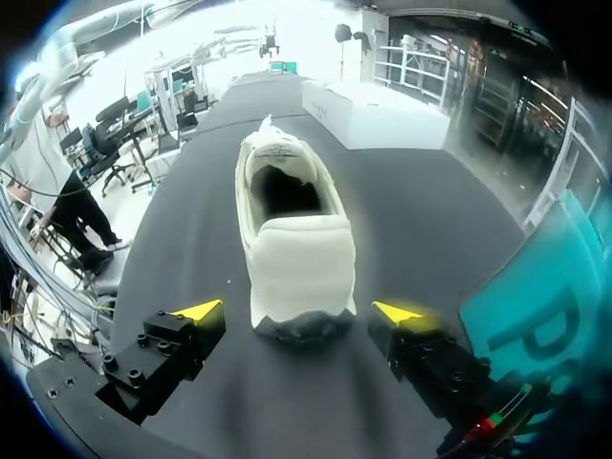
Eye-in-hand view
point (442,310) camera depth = 158mm
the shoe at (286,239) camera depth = 93mm
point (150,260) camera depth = 212mm
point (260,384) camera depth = 128mm
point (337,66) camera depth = 3395mm
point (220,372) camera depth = 133mm
